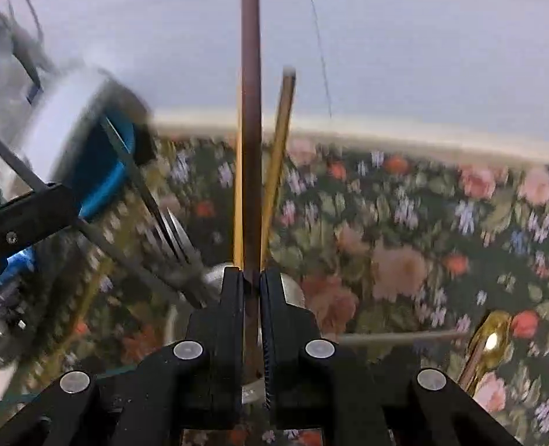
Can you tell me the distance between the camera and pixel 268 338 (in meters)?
0.09

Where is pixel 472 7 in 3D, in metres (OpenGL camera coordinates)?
(0.155, 0.157, -0.206)

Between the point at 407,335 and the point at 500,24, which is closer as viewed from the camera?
the point at 500,24

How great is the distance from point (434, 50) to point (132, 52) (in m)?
0.31

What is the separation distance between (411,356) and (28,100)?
474 millimetres

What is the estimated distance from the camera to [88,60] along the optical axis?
372mm

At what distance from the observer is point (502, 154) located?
0.998ft

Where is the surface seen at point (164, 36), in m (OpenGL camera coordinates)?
(-0.111, 0.189, -0.319)

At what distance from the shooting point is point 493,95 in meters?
0.27

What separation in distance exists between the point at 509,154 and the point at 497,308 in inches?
5.95

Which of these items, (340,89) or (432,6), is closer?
(432,6)

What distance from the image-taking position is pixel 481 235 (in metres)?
0.31

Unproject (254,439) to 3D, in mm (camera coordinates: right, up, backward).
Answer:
(-12, -178, -256)

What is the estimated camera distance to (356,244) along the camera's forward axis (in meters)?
0.33

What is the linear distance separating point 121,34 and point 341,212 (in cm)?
30.3

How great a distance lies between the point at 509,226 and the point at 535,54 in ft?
0.54

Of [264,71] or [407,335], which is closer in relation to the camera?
[407,335]

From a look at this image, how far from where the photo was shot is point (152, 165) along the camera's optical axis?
0.44 metres

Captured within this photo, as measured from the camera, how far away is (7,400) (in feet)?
0.98

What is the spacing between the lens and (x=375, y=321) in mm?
291

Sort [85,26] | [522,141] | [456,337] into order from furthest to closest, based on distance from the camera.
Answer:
[85,26]
[522,141]
[456,337]

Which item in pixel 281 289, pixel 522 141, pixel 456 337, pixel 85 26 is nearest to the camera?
pixel 281 289
